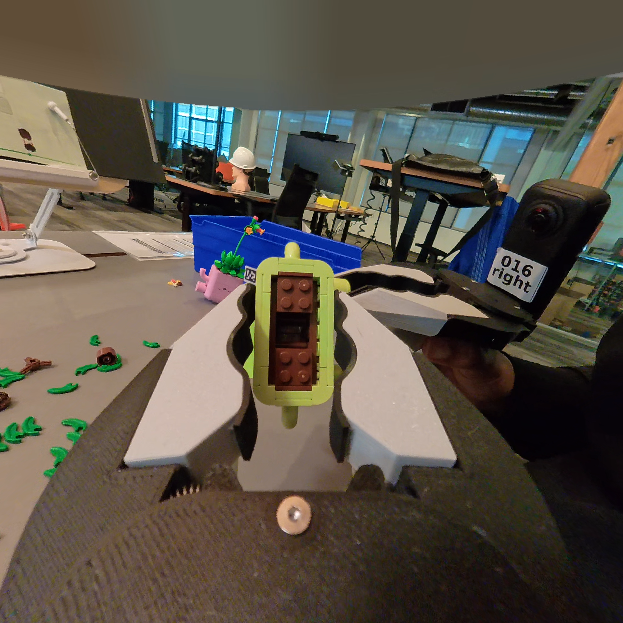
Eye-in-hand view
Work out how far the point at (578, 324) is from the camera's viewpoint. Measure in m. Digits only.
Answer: 3.873
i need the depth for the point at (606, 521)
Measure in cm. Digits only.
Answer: 14.4
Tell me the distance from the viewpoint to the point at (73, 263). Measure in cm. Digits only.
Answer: 44.7
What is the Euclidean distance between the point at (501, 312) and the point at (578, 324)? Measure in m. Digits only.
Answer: 4.937
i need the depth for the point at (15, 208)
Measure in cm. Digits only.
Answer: 292.2
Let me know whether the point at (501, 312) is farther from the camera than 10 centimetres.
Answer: yes
